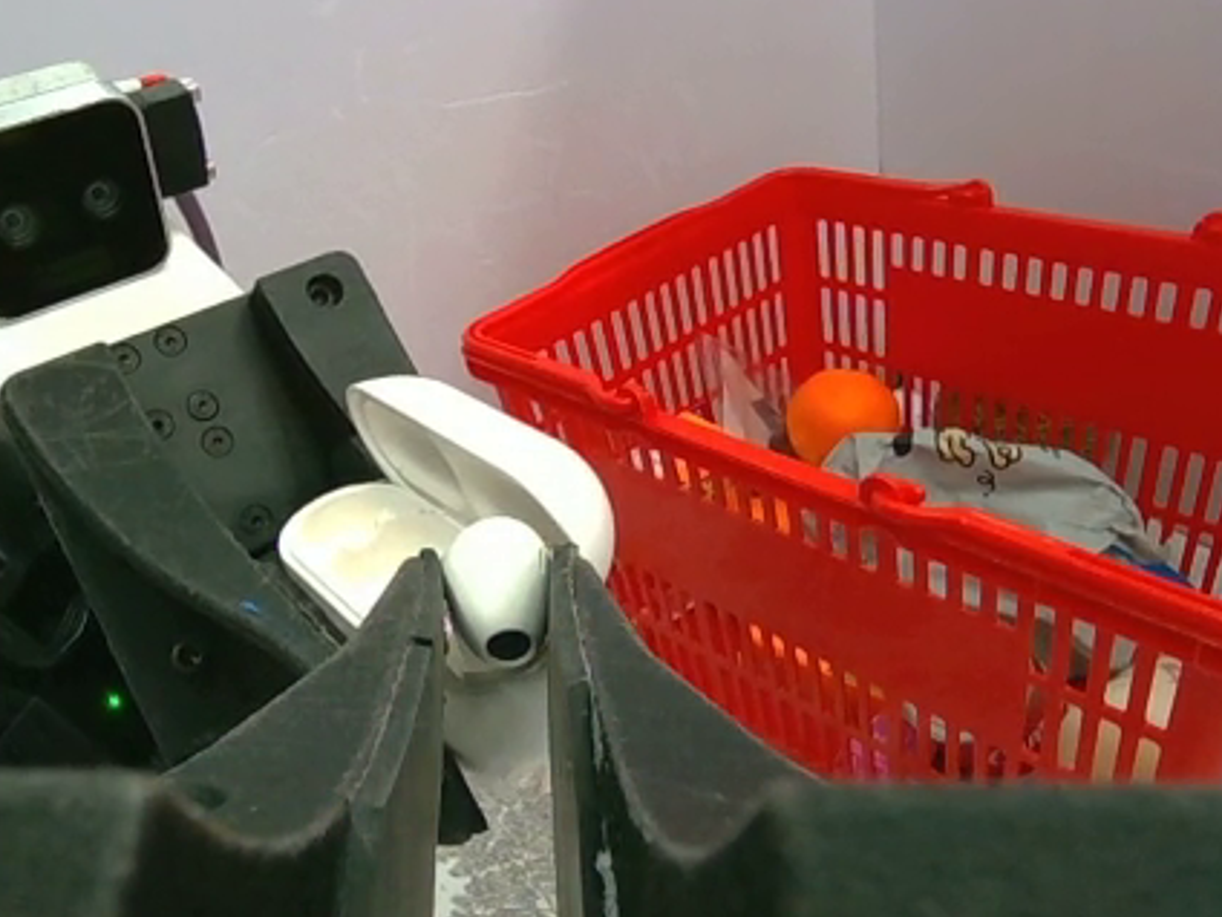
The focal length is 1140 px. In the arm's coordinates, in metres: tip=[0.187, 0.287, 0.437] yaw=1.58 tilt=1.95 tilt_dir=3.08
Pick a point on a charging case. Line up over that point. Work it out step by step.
Charging case: pixel (462, 462)
Where the gripper would land: (500, 584)
Offset right in the image: about -0.005 m
Offset up in the image: about 0.024 m
Image right, in the arm's axes = (cos(yaw), sin(yaw)) = (cos(1.58), sin(1.58)) = (-0.009, 1.000)
Image up, in the arm's axes = (-sin(yaw), cos(yaw)) = (-1.000, -0.009)
Move = offset right * image right + offset up * image up = -0.005 * (-0.009, 1.000) + 0.024 * (-1.000, -0.009) = (-0.024, -0.005) m
Target = tip + move = (0.187, 0.287) + (-0.024, -0.005) = (0.163, 0.282) m
Distance to move = sqrt((-0.024)^2 + (-0.005)^2) = 0.025 m
Lined up before moving (within 0.02 m)? 0.025 >= 0.02, so no
